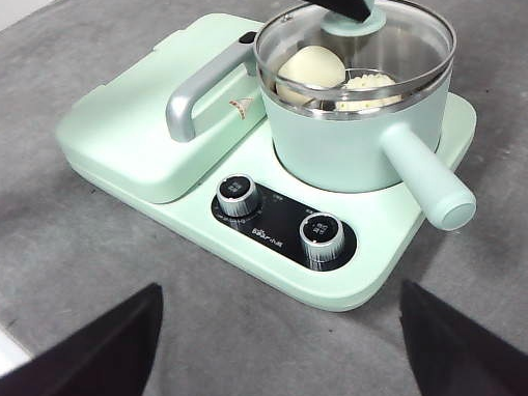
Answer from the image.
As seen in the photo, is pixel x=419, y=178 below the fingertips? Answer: No.
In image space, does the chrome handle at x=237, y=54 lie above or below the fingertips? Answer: Above.
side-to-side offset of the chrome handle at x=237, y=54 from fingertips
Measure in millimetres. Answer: Left: 39 millimetres.
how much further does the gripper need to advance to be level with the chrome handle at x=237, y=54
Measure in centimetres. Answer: 34.5 centimetres.
